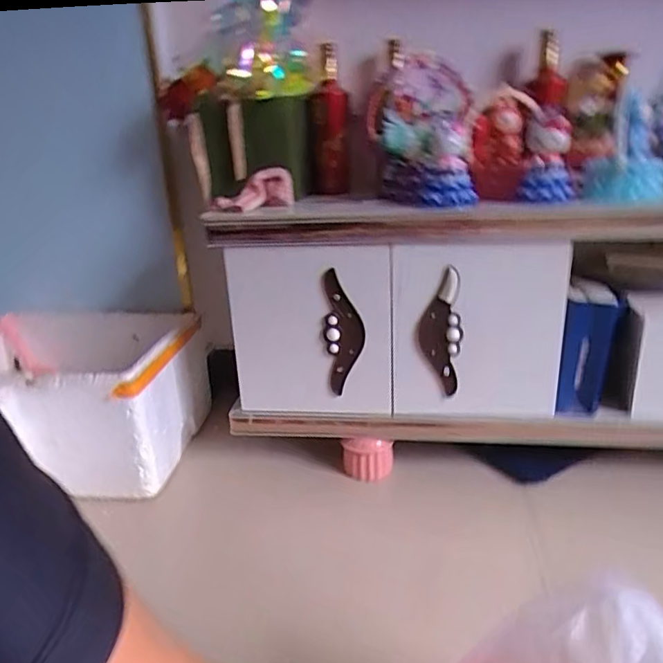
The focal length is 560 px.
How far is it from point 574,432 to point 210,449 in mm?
672

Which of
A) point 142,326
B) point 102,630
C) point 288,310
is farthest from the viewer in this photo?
point 142,326

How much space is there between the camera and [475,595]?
94.0 centimetres

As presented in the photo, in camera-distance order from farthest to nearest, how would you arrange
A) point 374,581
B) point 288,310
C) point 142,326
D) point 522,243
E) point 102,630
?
point 142,326, point 374,581, point 288,310, point 522,243, point 102,630

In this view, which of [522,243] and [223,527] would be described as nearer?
[522,243]

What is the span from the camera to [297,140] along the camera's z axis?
951 mm

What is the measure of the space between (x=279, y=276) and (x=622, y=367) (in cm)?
55.2

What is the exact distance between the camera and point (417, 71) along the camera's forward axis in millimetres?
820

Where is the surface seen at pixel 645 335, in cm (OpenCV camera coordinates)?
(47.8, 0.6, 84.6)

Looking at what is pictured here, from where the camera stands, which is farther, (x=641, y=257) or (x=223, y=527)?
(x=223, y=527)

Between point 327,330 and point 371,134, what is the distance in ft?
1.085

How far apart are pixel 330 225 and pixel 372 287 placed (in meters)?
0.113

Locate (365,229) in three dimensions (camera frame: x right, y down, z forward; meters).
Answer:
(0.051, -0.151, 0.825)

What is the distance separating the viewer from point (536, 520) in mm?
936

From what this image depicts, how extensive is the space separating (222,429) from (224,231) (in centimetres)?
45.5

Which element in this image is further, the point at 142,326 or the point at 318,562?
the point at 142,326

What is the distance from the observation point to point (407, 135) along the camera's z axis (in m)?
0.865

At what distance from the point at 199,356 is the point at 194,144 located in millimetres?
428

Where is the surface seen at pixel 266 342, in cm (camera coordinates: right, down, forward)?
(-10.6, 1.8, 91.4)

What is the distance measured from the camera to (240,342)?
921 mm

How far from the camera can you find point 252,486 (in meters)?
1.069

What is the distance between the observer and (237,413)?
96.6 cm

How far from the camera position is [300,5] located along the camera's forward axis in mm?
928
